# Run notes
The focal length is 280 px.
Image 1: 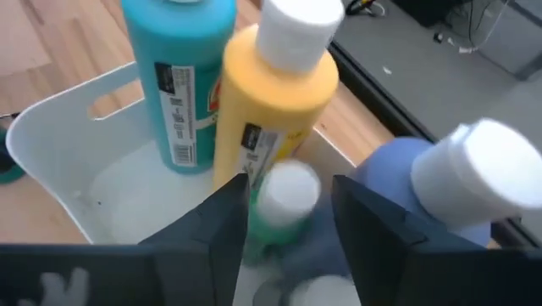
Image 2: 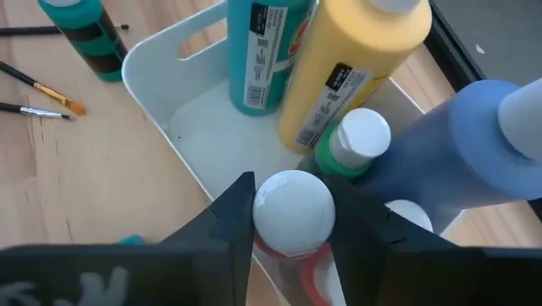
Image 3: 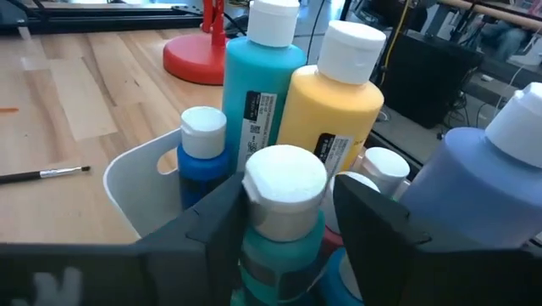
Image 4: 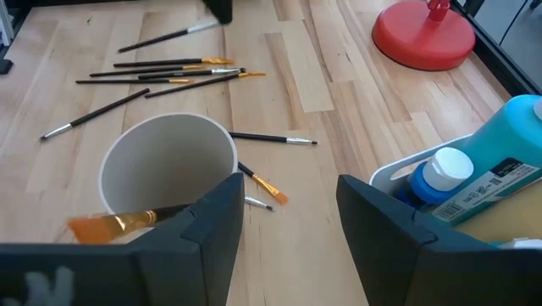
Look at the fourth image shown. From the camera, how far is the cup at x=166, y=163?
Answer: 8.5 inches
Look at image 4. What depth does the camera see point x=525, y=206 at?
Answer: 7.1 inches
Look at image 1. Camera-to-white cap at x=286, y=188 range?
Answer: 4.7 inches
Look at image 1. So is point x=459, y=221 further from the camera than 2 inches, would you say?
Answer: yes
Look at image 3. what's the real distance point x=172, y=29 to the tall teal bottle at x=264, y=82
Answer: 19.6 inches
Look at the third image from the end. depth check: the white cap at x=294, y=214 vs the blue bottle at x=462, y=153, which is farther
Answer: the blue bottle
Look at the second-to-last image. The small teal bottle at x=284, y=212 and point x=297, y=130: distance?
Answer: 2.6 inches
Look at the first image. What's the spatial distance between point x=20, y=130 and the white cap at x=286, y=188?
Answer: 5.4 inches
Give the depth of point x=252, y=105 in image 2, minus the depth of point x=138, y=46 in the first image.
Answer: 3.9 inches
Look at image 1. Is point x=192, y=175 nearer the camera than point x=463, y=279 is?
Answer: no
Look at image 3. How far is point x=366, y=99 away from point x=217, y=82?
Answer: 12.2 inches
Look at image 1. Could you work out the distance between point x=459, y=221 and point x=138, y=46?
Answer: 5.5 inches
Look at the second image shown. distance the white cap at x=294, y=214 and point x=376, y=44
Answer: 3.1 inches
